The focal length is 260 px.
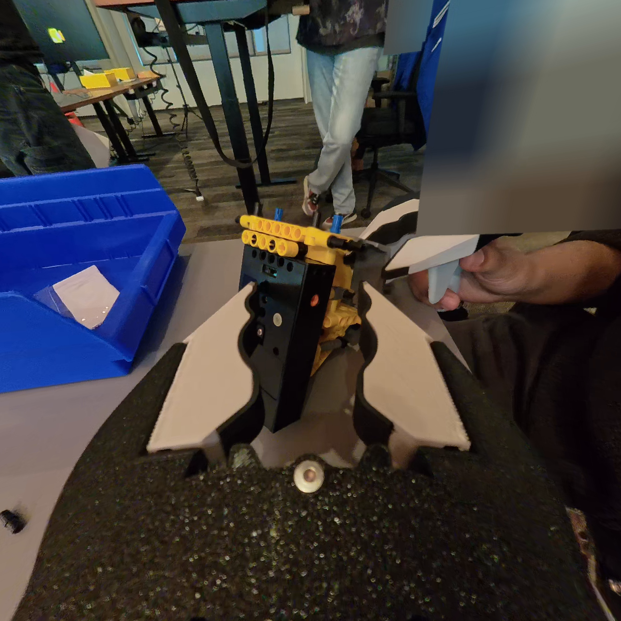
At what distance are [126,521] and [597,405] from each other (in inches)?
12.43

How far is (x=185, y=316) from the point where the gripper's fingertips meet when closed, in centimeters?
16.9

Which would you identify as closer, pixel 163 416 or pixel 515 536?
pixel 515 536

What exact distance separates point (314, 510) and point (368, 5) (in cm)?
166.5

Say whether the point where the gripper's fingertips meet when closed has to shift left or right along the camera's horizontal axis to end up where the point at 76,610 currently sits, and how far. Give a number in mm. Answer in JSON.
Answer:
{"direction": "left", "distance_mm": 33}

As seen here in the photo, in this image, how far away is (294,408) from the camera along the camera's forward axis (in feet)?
0.534

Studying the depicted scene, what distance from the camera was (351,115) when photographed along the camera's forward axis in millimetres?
1339

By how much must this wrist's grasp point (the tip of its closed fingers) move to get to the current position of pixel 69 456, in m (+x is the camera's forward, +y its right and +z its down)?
(0.023, -0.163, 0.113)

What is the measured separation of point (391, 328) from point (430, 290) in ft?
0.346

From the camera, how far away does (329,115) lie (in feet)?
4.925

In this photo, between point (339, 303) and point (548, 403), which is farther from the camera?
point (548, 403)

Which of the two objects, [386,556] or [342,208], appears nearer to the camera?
[386,556]

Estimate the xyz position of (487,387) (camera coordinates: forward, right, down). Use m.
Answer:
(0.312, 0.212, 0.092)

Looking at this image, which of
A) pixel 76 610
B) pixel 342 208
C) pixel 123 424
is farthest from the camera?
pixel 342 208

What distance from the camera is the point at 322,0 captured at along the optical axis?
107.4 cm

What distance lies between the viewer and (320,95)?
57.02 inches

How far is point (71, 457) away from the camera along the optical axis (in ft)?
0.575

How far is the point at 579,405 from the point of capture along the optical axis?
0.231 m

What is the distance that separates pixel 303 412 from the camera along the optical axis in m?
0.187

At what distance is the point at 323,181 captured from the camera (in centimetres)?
160.1

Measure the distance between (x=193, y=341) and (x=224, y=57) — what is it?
4.772 feet

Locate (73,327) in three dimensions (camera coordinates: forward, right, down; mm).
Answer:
(160, -145, 10)

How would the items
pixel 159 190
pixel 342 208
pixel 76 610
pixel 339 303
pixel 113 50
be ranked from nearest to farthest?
pixel 76 610
pixel 339 303
pixel 159 190
pixel 342 208
pixel 113 50

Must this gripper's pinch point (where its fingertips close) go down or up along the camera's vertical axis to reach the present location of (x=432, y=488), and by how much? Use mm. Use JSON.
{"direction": "down", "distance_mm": 49}

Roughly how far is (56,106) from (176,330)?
1231mm

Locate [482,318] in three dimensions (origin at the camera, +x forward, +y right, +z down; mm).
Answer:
(397, 262, 12)

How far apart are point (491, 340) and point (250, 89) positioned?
2.377 m
